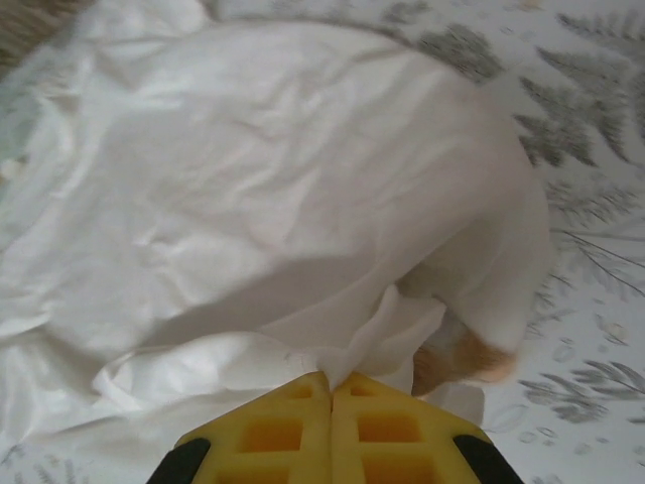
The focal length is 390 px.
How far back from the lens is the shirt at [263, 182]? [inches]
The camera is 10.8 in from the shirt at [263, 182].
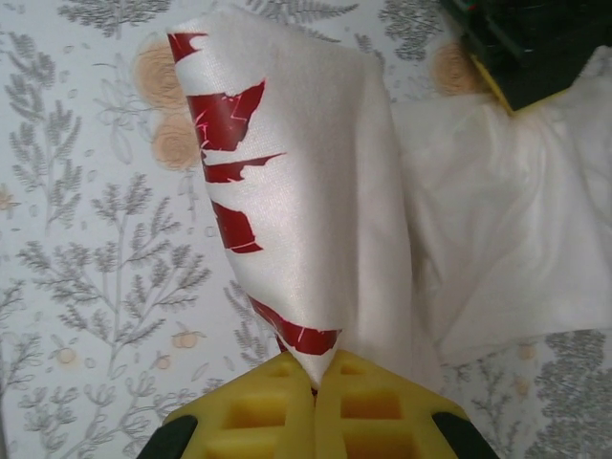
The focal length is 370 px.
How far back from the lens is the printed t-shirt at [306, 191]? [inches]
The camera is 3.2 in from the printed t-shirt at [306, 191].
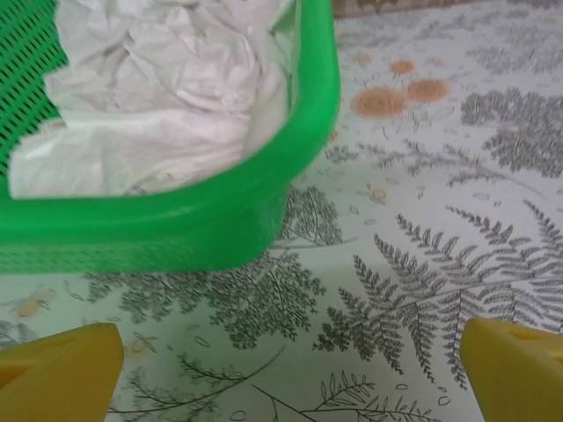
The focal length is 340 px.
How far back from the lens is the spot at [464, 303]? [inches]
The camera is 6.4 in from the spot at [464, 303].
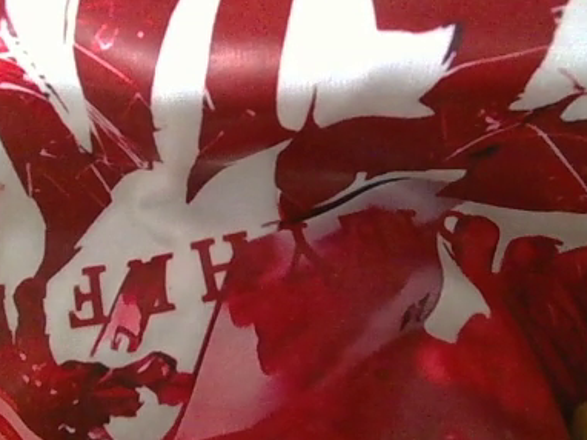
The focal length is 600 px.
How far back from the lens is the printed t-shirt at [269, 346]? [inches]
The camera is 3.3 in from the printed t-shirt at [269, 346].
